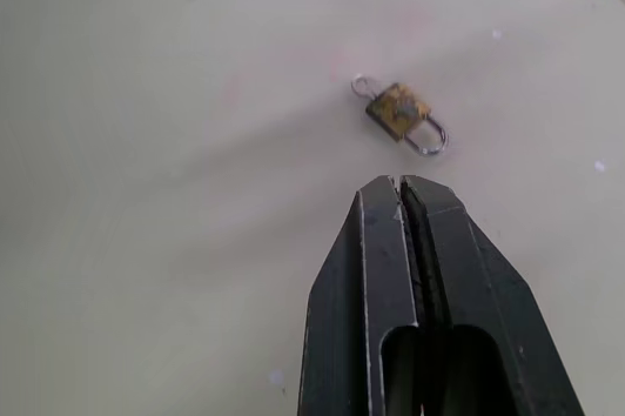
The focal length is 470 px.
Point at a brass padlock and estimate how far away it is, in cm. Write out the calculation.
Location: (395, 108)
Edge pixels: (361, 75), (441, 151)
Span in pixels = sqrt((441 - 361)**2 + (151 - 75)**2) = 110 px
Actual span ~ 5.6 cm
Depth = focal length * actual span / span in pixels = 470 * 5.6 / 110 = 23.9 cm
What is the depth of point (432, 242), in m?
0.069
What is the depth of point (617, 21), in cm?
27.9
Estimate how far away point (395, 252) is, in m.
0.068
